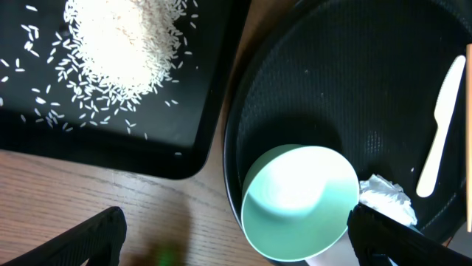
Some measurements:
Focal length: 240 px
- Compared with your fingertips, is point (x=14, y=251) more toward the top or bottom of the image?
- bottom
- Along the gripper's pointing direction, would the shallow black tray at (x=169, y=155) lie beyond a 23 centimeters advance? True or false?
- false
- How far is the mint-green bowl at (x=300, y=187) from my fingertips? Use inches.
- about 7.5 inches
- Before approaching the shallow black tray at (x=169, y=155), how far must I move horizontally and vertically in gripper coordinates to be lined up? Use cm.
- left by 6.6 centimeters, then down by 5.1 centimeters
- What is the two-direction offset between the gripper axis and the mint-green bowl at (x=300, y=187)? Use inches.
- right by 2.8 inches, then down by 4.0 inches
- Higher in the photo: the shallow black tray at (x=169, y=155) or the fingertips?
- the shallow black tray at (x=169, y=155)
